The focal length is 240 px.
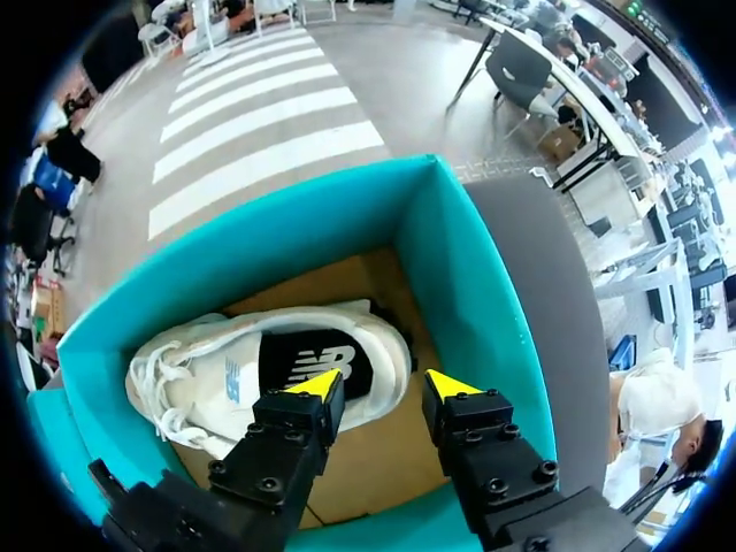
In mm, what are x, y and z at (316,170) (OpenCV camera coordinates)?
(-329, -547, 1063)

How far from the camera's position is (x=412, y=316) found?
0.783 ft

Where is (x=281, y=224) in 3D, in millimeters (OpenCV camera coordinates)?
(-57, -32, 123)

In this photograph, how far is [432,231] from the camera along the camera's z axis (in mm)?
159

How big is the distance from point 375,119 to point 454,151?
51.5 cm

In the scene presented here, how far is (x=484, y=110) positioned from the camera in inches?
55.83

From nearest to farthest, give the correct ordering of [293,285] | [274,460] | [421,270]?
[274,460] < [421,270] < [293,285]

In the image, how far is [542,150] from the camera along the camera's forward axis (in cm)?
146.1

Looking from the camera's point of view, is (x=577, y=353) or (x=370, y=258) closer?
(x=370, y=258)

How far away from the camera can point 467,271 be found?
138mm

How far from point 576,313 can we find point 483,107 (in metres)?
1.896

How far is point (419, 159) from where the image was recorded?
0.391ft

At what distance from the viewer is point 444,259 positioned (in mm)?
159

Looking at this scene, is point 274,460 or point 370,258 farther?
point 370,258

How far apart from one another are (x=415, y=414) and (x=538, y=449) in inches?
5.22

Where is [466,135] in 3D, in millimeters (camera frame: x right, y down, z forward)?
(540, -973, 1317)

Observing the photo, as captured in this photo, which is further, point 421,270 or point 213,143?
point 213,143

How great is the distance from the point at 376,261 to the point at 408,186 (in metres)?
0.110

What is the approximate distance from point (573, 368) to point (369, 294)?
12.83 inches

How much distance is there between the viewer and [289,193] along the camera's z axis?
10.4cm

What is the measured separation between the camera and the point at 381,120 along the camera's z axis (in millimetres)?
1211

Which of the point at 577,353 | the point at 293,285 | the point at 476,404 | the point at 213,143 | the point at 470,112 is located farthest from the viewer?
the point at 470,112

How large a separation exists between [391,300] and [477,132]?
65.02 inches
